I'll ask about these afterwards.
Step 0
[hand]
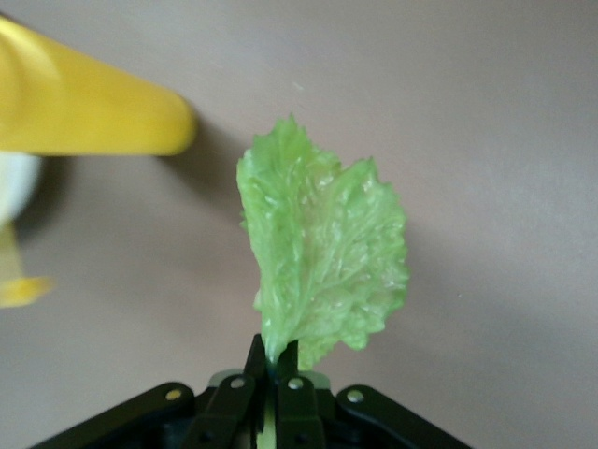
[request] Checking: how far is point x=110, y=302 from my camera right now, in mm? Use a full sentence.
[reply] Measured from the camera, point x=110, y=302 is 272 millimeters away.
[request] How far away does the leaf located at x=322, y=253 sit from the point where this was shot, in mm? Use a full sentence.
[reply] From where the picture was taken, the leaf located at x=322, y=253 is about 140 millimeters away.
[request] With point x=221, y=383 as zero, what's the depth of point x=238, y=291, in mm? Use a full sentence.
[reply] In this image, point x=238, y=291 is behind point x=221, y=383 by roughly 142 millimeters.
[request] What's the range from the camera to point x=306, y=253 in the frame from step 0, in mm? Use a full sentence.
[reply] From the lens, point x=306, y=253 in the frame from step 0 is about 139 millimeters away.
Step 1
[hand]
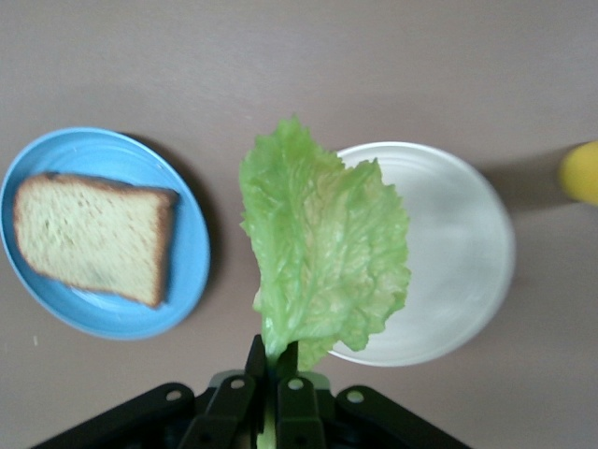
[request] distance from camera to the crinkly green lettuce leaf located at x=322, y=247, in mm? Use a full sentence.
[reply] Seen from the camera, the crinkly green lettuce leaf located at x=322, y=247 lies at a depth of 142 millimeters.
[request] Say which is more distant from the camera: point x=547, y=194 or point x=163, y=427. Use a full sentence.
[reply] In this photo, of point x=547, y=194 and point x=163, y=427, the more distant one is point x=547, y=194.
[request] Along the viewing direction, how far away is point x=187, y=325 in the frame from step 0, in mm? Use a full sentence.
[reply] From where the picture was taken, point x=187, y=325 in the frame from step 0 is about 270 millimeters away.
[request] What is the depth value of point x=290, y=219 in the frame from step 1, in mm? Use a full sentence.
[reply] The z-distance from the camera to point x=290, y=219 in the frame from step 1 is 140 millimeters.
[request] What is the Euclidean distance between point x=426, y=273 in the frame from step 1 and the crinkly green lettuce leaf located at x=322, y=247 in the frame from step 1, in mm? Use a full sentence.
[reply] Point x=426, y=273 in the frame from step 1 and the crinkly green lettuce leaf located at x=322, y=247 in the frame from step 1 are 210 millimeters apart.
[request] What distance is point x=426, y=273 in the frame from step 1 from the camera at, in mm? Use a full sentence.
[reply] The distance between the lens and point x=426, y=273 in the frame from step 1 is 322 millimeters.
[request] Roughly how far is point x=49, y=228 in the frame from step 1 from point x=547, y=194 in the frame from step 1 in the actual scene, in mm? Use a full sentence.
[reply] Point x=49, y=228 in the frame from step 1 and point x=547, y=194 in the frame from step 1 are 438 millimeters apart.
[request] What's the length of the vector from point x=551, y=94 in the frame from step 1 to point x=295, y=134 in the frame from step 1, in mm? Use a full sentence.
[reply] Point x=551, y=94 in the frame from step 1 and point x=295, y=134 in the frame from step 1 sit about 244 millimeters from each other.
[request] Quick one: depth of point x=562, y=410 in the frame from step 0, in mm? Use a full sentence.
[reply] Point x=562, y=410 in the frame from step 0 appears at a camera distance of 256 millimeters.
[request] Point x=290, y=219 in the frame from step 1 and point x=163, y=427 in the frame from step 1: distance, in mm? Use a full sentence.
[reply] The vector from point x=290, y=219 in the frame from step 1 to point x=163, y=427 in the frame from step 1 has a length of 79 millimeters.
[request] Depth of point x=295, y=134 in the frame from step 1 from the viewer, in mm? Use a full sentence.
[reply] Point x=295, y=134 in the frame from step 1 lies at roughly 147 millimeters from the camera.
